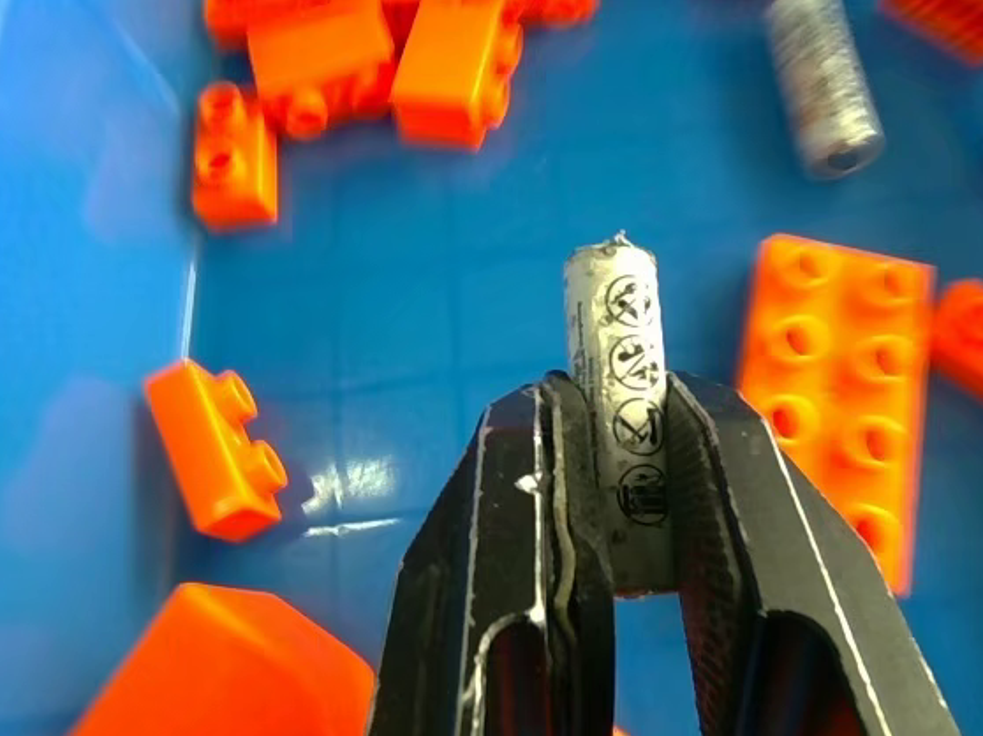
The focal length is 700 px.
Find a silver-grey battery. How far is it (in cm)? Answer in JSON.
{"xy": [830, 106], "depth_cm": 14.5}
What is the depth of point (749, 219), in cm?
14.9
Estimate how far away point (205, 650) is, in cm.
8.8
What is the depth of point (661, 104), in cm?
16.4
